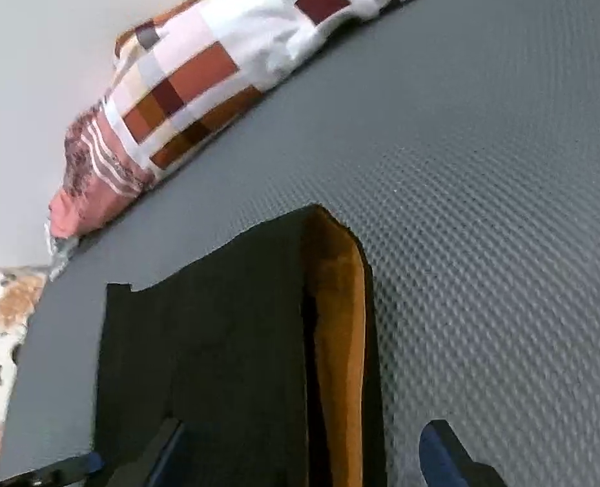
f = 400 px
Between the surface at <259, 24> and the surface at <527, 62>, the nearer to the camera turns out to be the surface at <527, 62>.
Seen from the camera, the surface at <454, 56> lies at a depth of 0.280 m.
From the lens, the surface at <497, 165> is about 0.204 m away.
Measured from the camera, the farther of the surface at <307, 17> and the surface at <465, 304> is the surface at <307, 17>.
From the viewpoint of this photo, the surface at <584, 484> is 0.100 m away.
